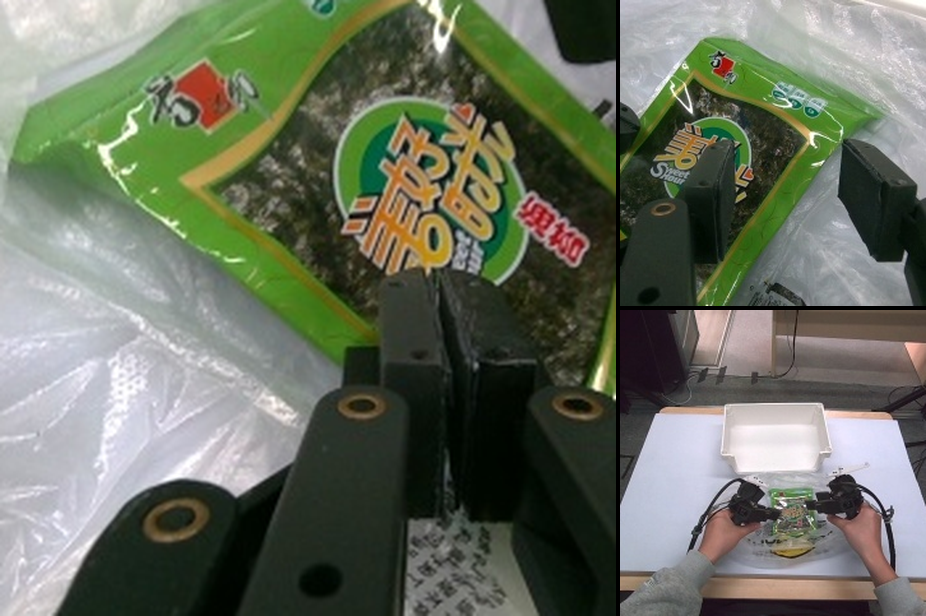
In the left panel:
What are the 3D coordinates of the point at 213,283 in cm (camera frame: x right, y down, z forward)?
(-2.0, -0.5, 12.9)

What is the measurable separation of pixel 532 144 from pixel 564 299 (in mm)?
42

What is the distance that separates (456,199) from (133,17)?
86 mm

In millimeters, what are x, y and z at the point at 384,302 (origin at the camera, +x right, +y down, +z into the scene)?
(13, -1, 93)

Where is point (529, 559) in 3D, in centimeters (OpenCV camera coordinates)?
(3.0, 3.4, 7.4)

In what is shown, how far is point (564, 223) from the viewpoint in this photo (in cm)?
13.8

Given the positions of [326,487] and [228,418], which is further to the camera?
[228,418]

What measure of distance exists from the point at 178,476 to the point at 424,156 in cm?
8.8

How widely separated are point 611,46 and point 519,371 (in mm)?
88

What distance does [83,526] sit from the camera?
0.356 ft

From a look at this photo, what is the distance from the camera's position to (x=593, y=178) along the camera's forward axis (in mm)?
145

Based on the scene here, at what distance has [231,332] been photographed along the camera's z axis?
12.7 centimetres

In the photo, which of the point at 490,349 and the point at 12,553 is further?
the point at 12,553

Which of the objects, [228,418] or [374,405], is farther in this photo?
[228,418]

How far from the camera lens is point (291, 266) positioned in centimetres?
11.2

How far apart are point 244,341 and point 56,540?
5.0cm

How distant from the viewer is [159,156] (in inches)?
4.32

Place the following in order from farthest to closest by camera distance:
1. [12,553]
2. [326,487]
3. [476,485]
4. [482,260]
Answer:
[482,260] > [12,553] > [476,485] > [326,487]

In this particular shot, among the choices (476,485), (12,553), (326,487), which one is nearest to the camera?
(326,487)

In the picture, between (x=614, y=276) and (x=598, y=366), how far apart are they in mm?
25

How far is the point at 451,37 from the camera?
0.144 meters

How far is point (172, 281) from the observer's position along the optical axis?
0.417 ft

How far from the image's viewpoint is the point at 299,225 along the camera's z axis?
0.383ft
